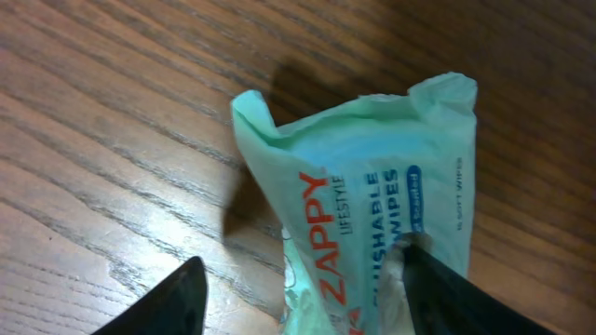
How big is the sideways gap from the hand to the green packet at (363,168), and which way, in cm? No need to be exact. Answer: 2 centimetres right, approximately.
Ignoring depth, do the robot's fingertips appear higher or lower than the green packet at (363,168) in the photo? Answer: In the photo, the robot's fingertips appear lower than the green packet at (363,168).
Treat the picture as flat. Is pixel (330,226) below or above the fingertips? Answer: In the picture, pixel (330,226) is above the fingertips.
